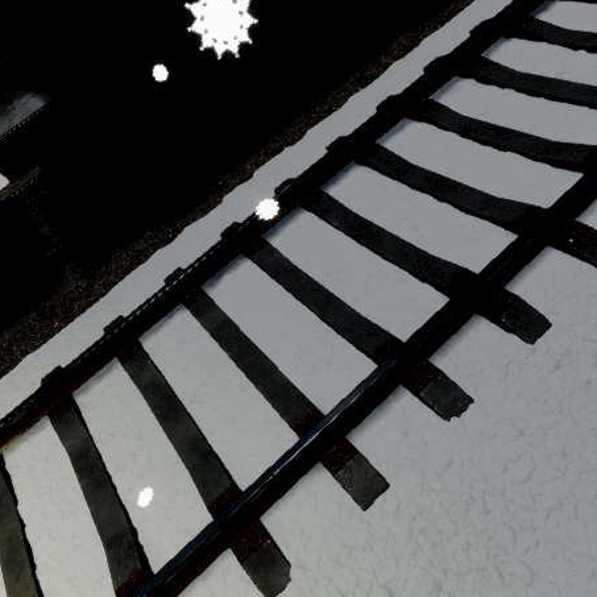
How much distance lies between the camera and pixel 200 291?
3.94 meters

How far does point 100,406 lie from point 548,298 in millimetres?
3670

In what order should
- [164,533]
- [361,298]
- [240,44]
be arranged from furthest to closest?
1. [240,44]
2. [361,298]
3. [164,533]

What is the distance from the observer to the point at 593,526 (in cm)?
214

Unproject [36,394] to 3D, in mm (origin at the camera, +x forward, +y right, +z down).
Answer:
(3605, -2278, 845)

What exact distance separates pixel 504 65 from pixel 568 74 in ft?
2.16

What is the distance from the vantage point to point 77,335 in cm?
448

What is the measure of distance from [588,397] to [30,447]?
4.31 metres

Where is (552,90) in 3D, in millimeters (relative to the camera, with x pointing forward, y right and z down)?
(4169, 2379, -1923)

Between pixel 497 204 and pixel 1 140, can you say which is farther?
pixel 1 140

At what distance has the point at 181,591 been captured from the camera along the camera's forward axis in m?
2.39

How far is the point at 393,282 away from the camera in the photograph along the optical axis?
3.45 m

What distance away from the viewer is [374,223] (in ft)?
13.0

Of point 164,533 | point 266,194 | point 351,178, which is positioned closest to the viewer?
point 164,533

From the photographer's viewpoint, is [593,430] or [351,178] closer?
[593,430]

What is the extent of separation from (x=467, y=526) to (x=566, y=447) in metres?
0.75

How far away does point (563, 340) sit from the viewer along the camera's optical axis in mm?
2731

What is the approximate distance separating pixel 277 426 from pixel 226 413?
0.48m

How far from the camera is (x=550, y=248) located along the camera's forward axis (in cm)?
314

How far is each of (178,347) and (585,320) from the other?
10.3 feet

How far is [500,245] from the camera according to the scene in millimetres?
3326

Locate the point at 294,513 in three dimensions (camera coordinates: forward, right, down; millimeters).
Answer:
(2535, -27, 1362)

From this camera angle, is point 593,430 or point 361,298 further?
point 361,298
